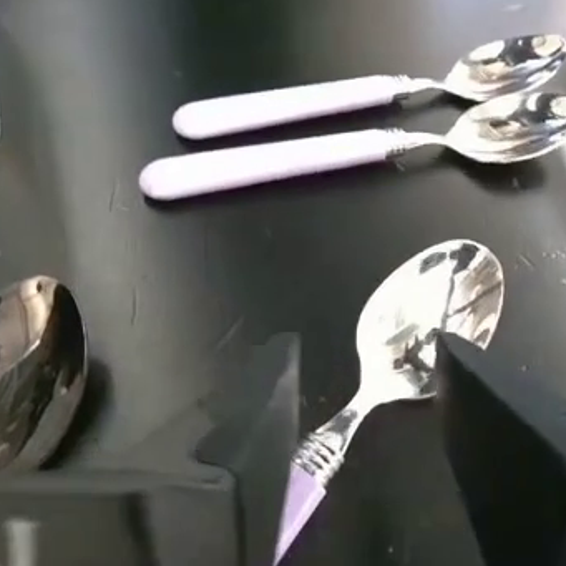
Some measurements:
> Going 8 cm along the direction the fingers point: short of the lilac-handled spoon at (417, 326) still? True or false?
False.
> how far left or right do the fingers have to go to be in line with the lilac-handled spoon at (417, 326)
1.5 cm right.
